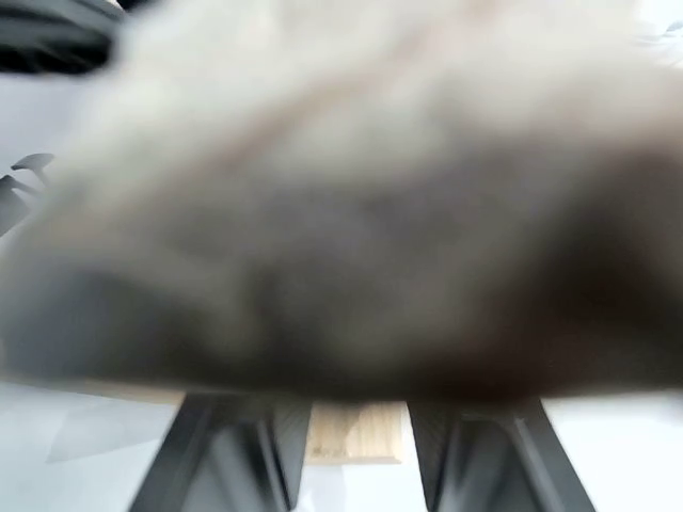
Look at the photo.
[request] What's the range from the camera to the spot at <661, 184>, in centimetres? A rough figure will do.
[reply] roughly 7 centimetres
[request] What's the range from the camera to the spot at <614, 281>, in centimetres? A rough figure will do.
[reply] roughly 6 centimetres
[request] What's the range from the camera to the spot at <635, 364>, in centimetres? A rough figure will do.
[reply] roughly 5 centimetres
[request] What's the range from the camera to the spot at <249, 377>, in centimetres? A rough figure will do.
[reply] roughly 6 centimetres
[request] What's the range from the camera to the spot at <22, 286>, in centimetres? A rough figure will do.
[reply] roughly 8 centimetres
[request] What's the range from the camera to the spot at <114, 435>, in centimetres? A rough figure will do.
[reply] roughly 26 centimetres
